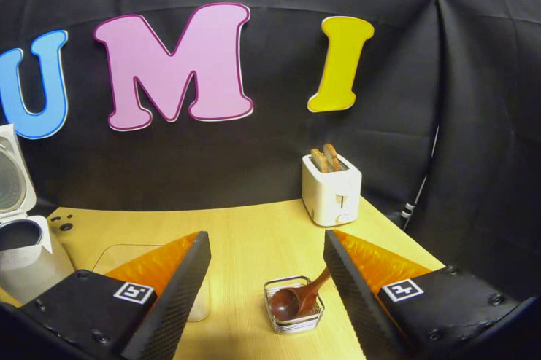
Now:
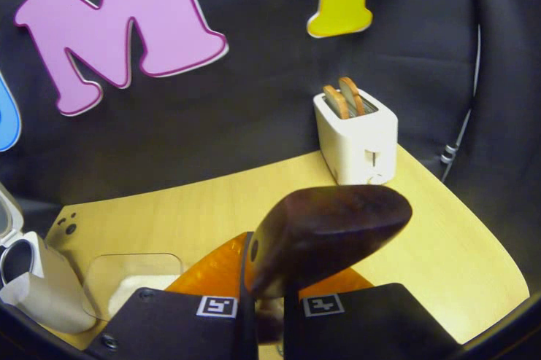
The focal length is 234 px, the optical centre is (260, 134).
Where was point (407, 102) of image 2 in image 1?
[374, 167]
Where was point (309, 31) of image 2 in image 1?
[308, 107]
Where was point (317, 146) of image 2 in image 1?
[299, 195]
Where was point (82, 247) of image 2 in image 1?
[79, 244]
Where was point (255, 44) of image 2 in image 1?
[270, 110]
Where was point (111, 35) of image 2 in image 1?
[174, 79]
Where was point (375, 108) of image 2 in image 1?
[347, 168]
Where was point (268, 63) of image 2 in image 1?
[276, 126]
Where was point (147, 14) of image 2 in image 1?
[205, 72]
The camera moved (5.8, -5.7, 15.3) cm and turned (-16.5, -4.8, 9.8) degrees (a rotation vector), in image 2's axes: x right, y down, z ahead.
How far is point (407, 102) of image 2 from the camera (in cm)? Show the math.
Match in image 1: (374, 167)
Lens distortion: too large to triangulate
Estimated depth ≈ 50.0 cm
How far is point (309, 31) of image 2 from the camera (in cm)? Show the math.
Match in image 1: (308, 107)
Lens distortion: too large to triangulate
Estimated depth ≈ 39.5 cm
